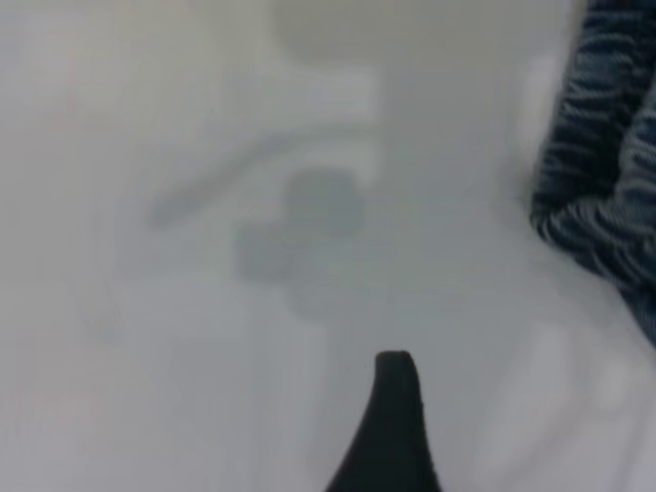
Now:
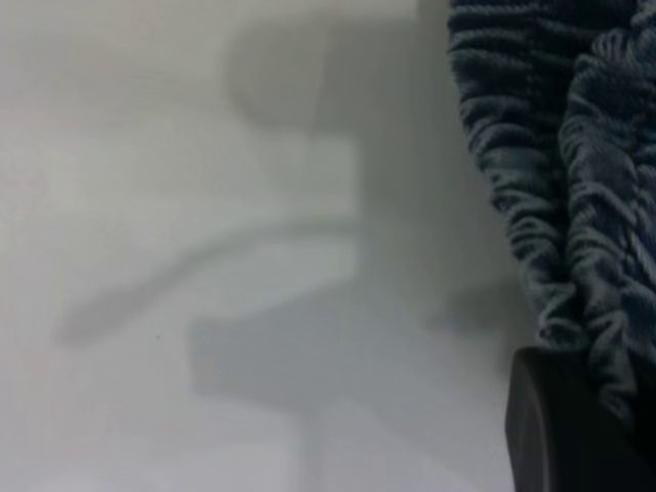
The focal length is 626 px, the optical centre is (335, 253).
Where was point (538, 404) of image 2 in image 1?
on the gripper
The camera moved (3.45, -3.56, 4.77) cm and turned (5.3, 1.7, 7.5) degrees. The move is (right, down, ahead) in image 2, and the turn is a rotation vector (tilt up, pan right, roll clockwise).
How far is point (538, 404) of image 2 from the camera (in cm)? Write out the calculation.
Match in image 1: it moves with the camera, so can't triangulate
Depth ≈ 10.5 cm
